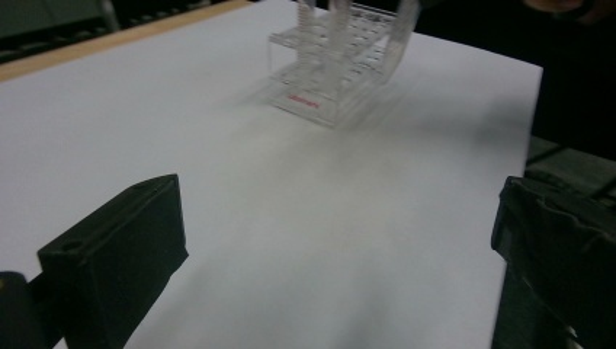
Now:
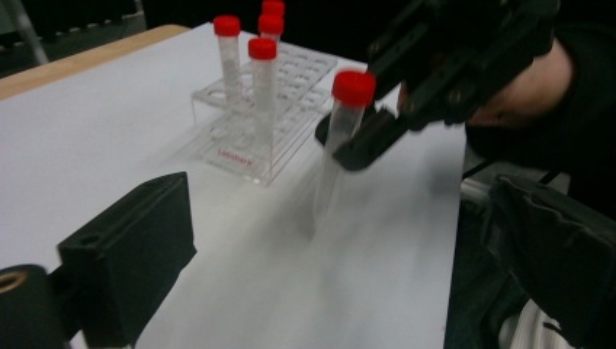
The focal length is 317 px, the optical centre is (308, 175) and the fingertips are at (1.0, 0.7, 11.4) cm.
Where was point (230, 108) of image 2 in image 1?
[302, 52]
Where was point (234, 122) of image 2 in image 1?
[306, 65]
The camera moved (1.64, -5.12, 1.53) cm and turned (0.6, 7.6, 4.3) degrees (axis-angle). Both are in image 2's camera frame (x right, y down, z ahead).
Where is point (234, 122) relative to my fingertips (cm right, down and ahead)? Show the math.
Same point in image 1: (306, 65)
Lens distortion: small
Corrected for the turn = (306, 65) rotated by (-0.6, -7.6, -4.3) degrees = (256, 70)
Parallax in y = 70 - 122 = -52 px
Pixels from centre = 70 - 175 = -105 px
Depth = (focal length × move down - pixels from centre × move ahead) / parallax = (317 × (-5.12) - (-105) × 1.53) / (-52) = (-1623.04 - (-160.65)) / (-52) = -1462.39 / (-52) = 28.1 cm
Right of the camera = (x - centre x) × depth / focal length = (234 - 308) × 28.1 / 317 = -6.6 cm
Down from the camera = (y - centre y) × depth / focal length = (122 - 175) × 28.1 / 317 = -4.7 cm
Offset = (right, down, depth) - fingertips = (-6.6, -4.7, 28.1) - (1.0, 0.7, 11.4) = (-7.6, -5.4, 16.7) cm
If I closed now, would that point be between the fingertips? no
